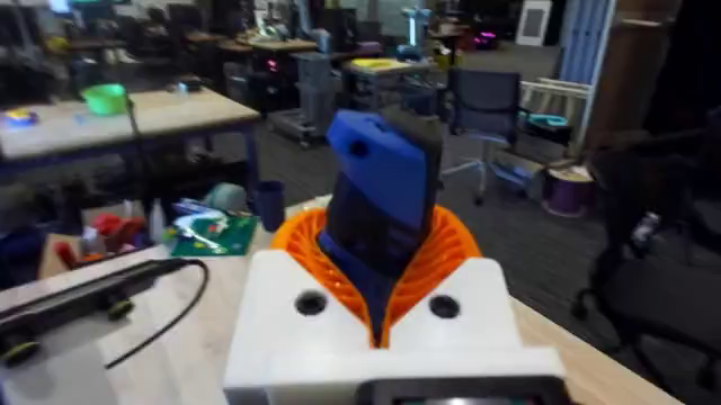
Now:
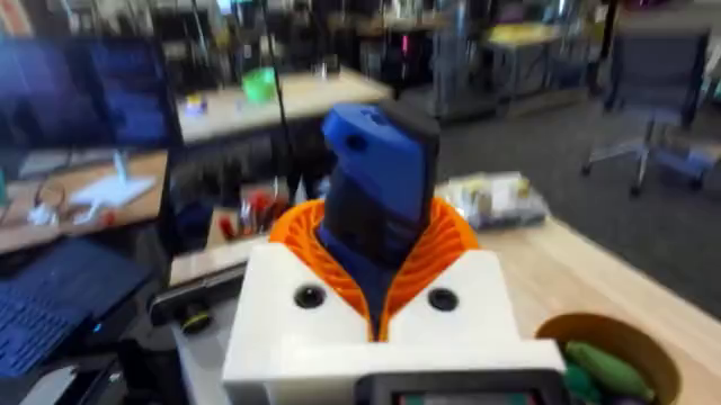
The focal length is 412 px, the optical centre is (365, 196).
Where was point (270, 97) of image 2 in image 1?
[119, 110]
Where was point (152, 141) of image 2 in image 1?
out of view
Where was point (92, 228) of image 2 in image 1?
out of view
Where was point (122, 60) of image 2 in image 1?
out of view
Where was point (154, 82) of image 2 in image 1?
out of view
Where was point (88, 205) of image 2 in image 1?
out of view
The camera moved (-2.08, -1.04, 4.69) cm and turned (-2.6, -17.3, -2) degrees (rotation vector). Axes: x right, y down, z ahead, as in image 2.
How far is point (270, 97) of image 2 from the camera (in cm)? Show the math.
Match in image 1: (119, 110)
Lens distortion: small
Without the rotation = (119, 110) rotated by (2.6, 17.3, 2) degrees = (267, 96)
Disparity in x = 267 - 270 = -3 px, too small to triangulate
Depth by eye ≈ 193.5 cm
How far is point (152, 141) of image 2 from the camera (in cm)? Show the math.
Match in image 1: out of view, so can't triangulate
Depth by eye ≈ 112.7 cm
